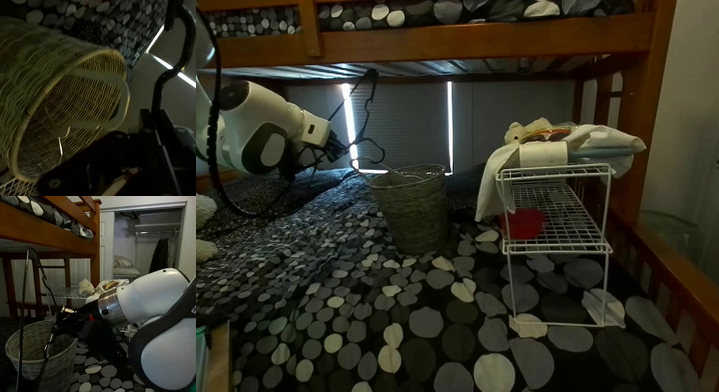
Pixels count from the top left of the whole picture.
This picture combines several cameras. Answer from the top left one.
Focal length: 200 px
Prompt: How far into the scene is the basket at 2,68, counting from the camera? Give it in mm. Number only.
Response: 285

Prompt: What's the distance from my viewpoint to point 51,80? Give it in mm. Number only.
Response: 239

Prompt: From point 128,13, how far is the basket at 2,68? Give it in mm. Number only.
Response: 552

